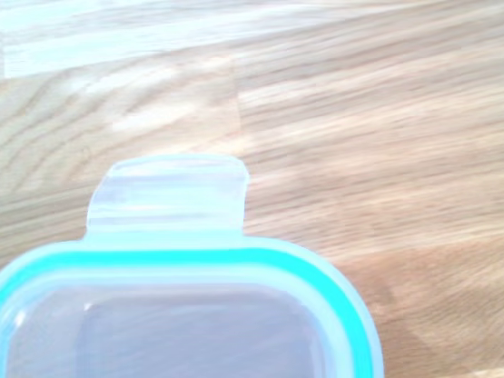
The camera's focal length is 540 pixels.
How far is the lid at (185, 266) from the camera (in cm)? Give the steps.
True size: about 13.7 cm
Edges: (7, 266), (332, 266)
Size in pixels = 332 - 7 = 325 px
Depth = focal length * true size / size in pixels = 540 * 13.7 / 325 = 22.8 cm
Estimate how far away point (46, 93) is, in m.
0.242
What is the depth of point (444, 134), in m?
0.234
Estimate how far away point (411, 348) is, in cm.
22.5
